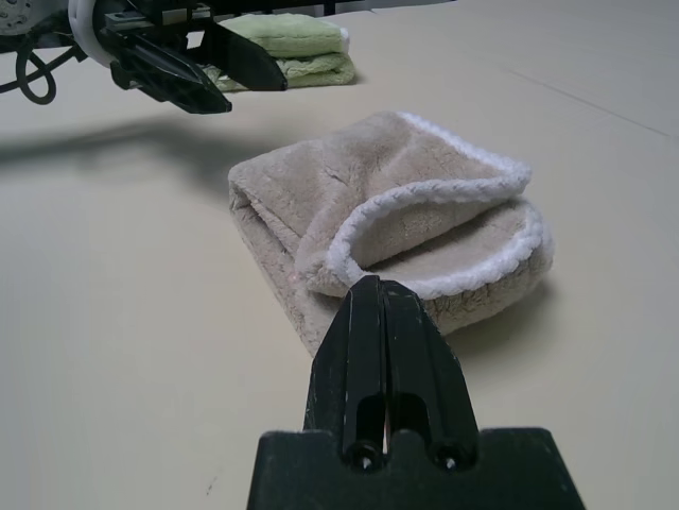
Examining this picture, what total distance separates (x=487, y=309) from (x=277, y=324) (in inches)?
3.80

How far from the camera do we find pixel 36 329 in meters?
0.196

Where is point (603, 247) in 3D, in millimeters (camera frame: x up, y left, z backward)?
(6, -163, -251)

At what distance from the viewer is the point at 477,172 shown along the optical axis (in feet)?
0.692

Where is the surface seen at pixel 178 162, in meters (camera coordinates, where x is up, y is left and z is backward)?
(0.074, 0.123, -0.325)

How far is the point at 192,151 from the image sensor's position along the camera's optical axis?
0.339 m

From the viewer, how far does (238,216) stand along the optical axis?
0.791 ft

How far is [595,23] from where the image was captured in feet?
2.408

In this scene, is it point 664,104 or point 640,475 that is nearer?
point 640,475

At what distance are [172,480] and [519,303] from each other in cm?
17.7

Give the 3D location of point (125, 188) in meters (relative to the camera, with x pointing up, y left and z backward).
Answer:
(0.049, 0.149, -0.294)

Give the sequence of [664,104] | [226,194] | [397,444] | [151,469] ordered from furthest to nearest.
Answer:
[664,104] → [226,194] → [151,469] → [397,444]

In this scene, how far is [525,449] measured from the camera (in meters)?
0.062

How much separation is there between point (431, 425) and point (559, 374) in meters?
0.143

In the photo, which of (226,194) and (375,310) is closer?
(375,310)

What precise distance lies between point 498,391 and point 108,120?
0.396 meters

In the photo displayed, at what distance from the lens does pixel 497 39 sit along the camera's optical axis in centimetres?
63.6

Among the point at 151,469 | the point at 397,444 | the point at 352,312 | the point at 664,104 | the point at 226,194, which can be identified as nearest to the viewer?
the point at 397,444

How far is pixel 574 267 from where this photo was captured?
0.236m

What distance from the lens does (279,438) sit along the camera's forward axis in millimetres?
64

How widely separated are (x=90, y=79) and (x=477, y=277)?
19.52 inches

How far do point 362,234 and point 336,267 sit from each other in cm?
2.0

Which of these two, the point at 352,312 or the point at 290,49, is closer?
the point at 352,312
